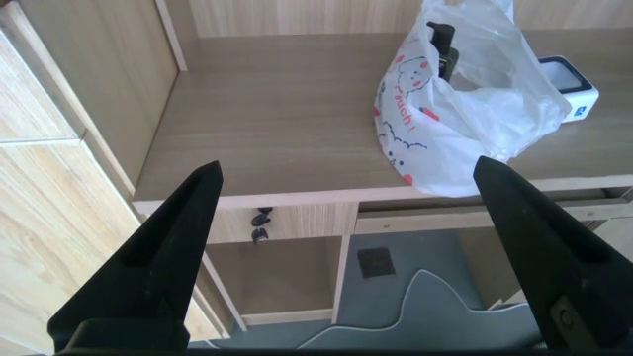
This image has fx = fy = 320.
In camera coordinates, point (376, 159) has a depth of twenty inches.
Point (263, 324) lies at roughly forty inches from the camera.
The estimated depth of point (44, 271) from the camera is twenty-two inches.
